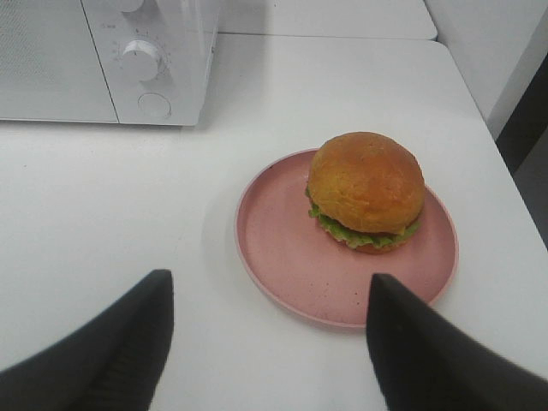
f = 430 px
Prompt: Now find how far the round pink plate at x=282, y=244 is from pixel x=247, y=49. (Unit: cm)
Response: 35.8 cm

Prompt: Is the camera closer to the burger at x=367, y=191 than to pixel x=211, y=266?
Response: Yes

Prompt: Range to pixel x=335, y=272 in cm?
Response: 38.8 cm

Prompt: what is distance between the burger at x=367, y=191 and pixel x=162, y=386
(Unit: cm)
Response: 22.6 cm

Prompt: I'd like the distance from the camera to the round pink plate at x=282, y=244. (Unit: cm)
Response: 40.5 cm

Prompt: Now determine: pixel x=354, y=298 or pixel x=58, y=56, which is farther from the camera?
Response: Pixel x=58, y=56

